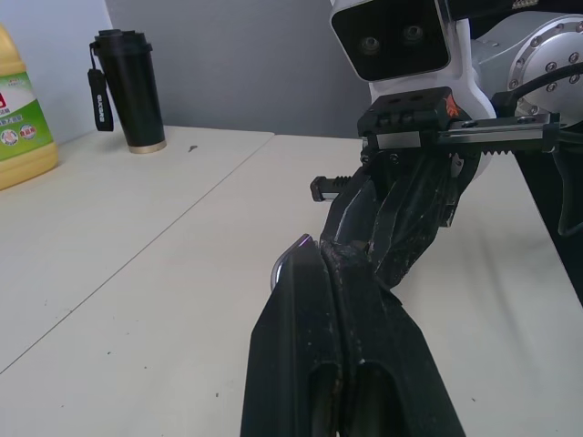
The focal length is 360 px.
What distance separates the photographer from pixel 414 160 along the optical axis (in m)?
0.148

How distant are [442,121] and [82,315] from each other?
29.5cm

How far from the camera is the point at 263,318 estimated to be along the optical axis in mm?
70

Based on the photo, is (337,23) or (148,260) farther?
(148,260)

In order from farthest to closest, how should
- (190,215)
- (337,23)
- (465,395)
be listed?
(190,215) > (465,395) > (337,23)

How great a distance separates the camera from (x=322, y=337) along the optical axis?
6.3 centimetres

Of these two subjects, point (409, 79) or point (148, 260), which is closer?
point (409, 79)

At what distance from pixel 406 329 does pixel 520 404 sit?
0.206m

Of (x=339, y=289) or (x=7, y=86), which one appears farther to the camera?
(x=7, y=86)

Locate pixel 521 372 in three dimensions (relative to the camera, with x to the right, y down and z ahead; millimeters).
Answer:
(149, 99, 227)

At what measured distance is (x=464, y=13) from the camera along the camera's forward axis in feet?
0.452

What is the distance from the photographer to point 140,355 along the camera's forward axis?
0.831ft

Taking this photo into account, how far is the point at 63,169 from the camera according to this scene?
1.794 feet

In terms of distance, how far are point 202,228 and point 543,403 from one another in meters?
0.322

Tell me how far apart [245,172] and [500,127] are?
39.8cm

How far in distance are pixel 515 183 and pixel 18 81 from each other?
0.656 metres

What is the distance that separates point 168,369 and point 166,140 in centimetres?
48.1

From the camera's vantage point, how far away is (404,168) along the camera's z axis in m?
0.150

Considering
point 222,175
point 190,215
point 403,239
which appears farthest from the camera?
point 222,175

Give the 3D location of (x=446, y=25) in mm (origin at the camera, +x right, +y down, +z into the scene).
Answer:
(59, -74, 134)

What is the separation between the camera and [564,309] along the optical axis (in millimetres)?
270

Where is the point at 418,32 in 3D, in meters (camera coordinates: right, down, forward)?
(0.049, -0.072, 0.135)

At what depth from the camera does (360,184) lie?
140mm
